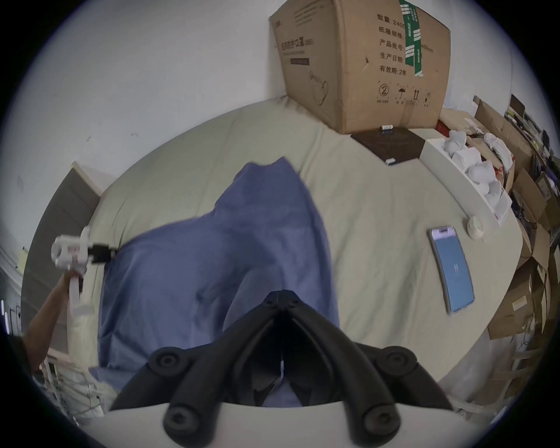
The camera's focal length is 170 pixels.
Compared with the point at x=390, y=218, is the point at x=219, y=329 closer to the camera?
Yes
I'm trying to figure out if the point at x=356, y=263 or the point at x=298, y=140 is closer to the camera. Which?
point at x=356, y=263
Is it the point at x=337, y=121 or the point at x=392, y=159 that's farther from the camera?
point at x=337, y=121
Guess how far the point at x=245, y=101 is from the lens. (Unit: centimetres) Just the number.
74.6
how far between the point at x=392, y=159 and the point at x=219, y=329
(Unit: centimetres) Just the number.
50.3
How far is the point at x=245, y=101 to the point at x=356, y=263 in centimetres? Just the number.
95.8
